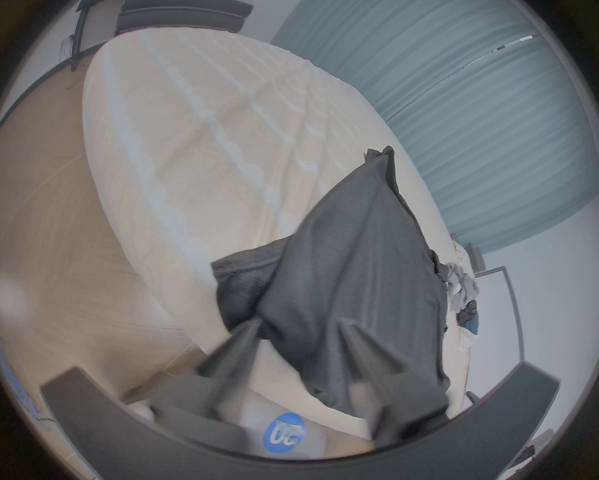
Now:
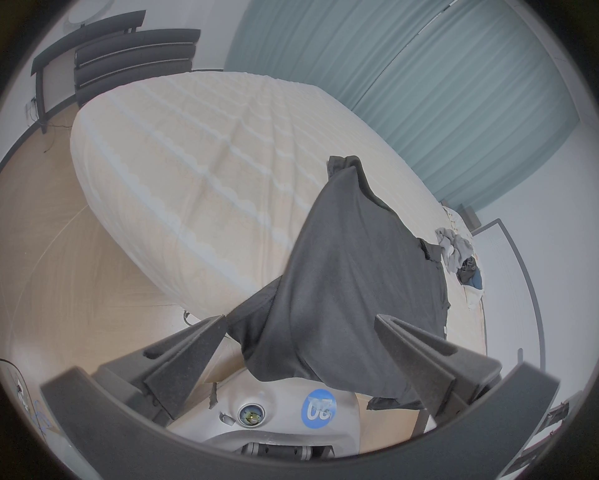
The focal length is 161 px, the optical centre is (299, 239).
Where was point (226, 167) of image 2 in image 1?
[239, 120]
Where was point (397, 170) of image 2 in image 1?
[419, 191]
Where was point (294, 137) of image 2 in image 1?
[328, 120]
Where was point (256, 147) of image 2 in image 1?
[283, 113]
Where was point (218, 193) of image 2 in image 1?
[218, 146]
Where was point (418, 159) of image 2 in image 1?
[438, 187]
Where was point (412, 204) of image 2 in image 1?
[430, 230]
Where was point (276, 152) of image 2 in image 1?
[306, 125]
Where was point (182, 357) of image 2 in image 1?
on the gripper
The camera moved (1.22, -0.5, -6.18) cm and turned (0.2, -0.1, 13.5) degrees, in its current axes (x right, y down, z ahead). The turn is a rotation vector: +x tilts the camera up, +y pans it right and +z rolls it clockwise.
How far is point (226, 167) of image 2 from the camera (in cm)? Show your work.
Match in image 1: (239, 120)
Lens distortion: too large to triangulate
Estimated depth ≈ 20.2 cm
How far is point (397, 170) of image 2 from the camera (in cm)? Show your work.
Match in image 1: (419, 191)
Lens distortion: too large to triangulate
Estimated depth ≈ 70.9 cm
